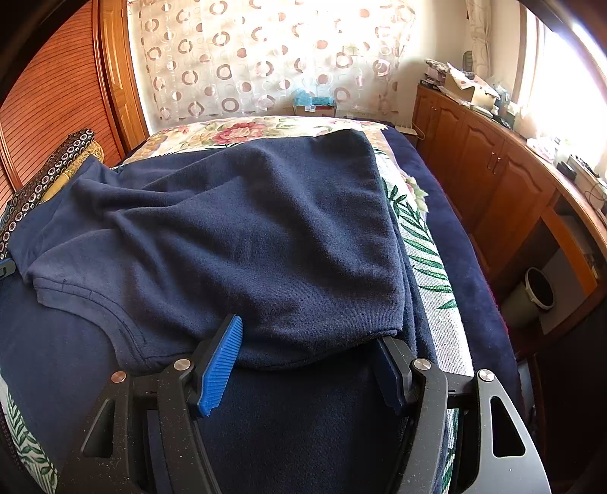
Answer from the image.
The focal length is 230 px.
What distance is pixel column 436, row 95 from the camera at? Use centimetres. 117.1 cm
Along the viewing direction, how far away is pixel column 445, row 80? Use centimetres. 103.7 cm
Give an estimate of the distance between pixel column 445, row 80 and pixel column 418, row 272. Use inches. 69.9 in
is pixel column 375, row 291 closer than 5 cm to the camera nope
